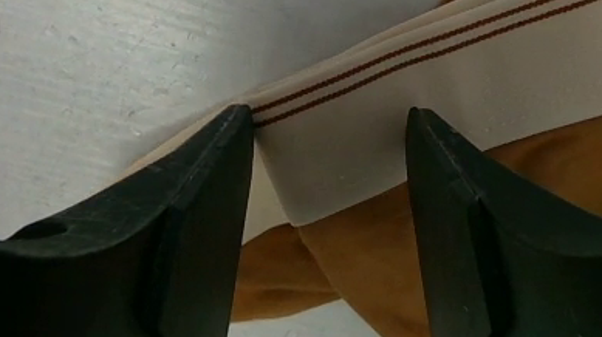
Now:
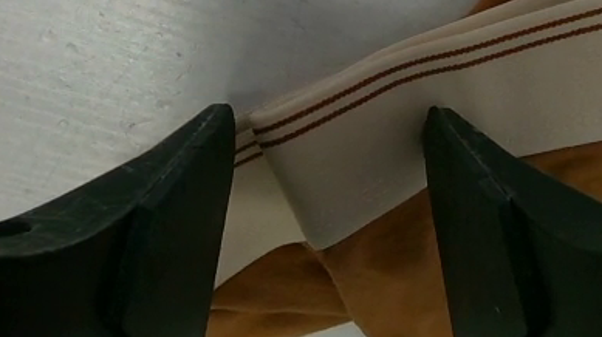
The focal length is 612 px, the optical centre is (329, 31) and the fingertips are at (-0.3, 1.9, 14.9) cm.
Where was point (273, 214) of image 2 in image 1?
[264, 193]
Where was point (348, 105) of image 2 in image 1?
[331, 94]
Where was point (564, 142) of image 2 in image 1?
[539, 127]
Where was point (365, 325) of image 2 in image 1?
[355, 302]
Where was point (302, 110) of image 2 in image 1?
[287, 95]
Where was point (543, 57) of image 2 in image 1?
[515, 42]
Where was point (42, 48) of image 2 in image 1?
[46, 42]
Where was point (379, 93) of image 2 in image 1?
[361, 85]
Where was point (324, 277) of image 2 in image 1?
[311, 257]
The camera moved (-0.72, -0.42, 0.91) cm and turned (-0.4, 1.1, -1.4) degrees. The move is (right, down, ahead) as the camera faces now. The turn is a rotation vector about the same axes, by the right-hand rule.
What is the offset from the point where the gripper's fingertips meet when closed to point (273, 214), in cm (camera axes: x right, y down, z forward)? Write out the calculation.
Match in image 1: (264, 193)
Lens distortion: small
Without the rotation = (264, 193) rotated by (0.4, -1.1, 1.4) degrees = (248, 187)
Shift in y = 187 − 214 = -27 px
Pixels from centre = 187 − 31 = 156 px
Depth = (focal length × move down − pixels from centre × move ahead) ÷ shift = (612 × (-0.42) − 156 × 0.91) ÷ (-27) = (-257.04 − 141.96) ÷ (-27) = -399 ÷ (-27) = 14.8 cm
Right of the camera = (x − centre x) × depth ÷ focal length = (273 − 329) × 14.8 ÷ 612 = -1.4 cm
Down from the camera = (y − centre y) × depth ÷ focal length = (214 − 31) × 14.8 ÷ 612 = 4.4 cm
From the fingertips = (right, down, depth) − fingertips = (-1.4, 4.4, 14.8) − (-0.3, 1.9, 14.9) = (-1.1, 2.5, -0.1) cm
Between the fingers? maybe
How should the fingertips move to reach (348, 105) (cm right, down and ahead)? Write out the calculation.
Match in image 1: (331, 94)
Lens distortion: small
Without the rotation = (331, 94) rotated by (0.4, -1.1, 1.4) degrees = (318, 90)
Shift in x = 318 − 348 = -30 px
Pixels from centre = 318 − 329 = -11 px
Depth = (focal length × move right − pixels from centre × move ahead) ÷ shift = (612 × (-0.72) − (-11) × 0.91) ÷ (-30) = (-440.64 − (-10.01)) ÷ (-30) = -430.63 ÷ (-30) = 14.4 cm
Right of the camera = (x − centre x) × depth ÷ focal length = (348 − 329) × 14.4 ÷ 612 = 0.4 cm
Down from the camera = (y − centre y) × depth ÷ focal length = (105 − 31) × 14.4 ÷ 612 = 1.7 cm
From the fingertips = (right, down, depth) − fingertips = (0.4, 1.7, 14.4) − (-0.3, 1.9, 14.9) = (0.7, -0.2, -0.5) cm
Between the fingers? yes
